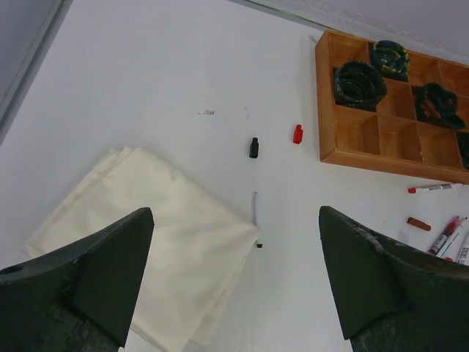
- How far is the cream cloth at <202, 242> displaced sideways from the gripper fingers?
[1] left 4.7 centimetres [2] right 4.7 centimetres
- 1
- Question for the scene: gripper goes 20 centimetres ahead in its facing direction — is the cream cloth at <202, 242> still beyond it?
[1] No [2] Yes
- 1
